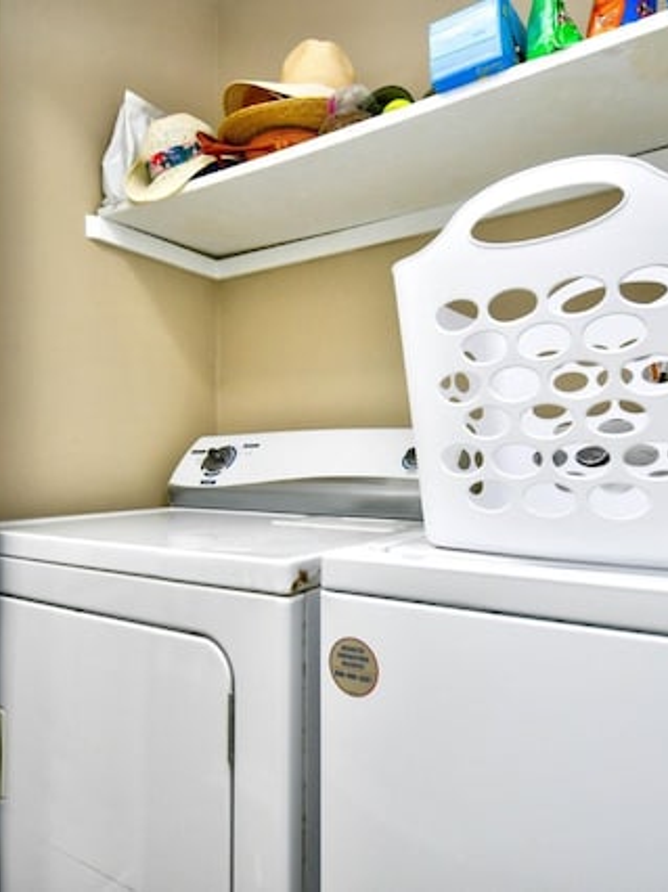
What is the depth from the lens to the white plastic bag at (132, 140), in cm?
141.3
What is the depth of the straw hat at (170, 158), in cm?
132.4
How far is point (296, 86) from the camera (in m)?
1.27
